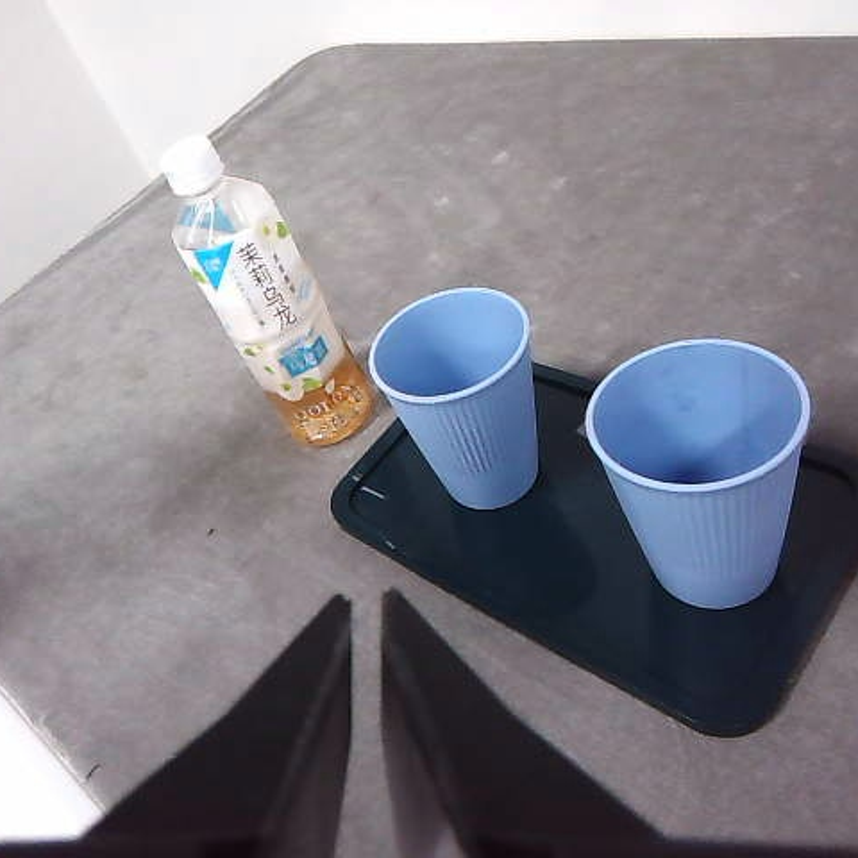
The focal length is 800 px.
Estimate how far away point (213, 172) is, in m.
0.411
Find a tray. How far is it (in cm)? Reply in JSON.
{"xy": [549, 563], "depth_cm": 41.9}
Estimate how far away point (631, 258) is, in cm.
56.0
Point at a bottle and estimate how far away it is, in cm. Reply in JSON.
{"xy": [235, 242], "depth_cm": 42.1}
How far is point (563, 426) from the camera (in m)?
0.480
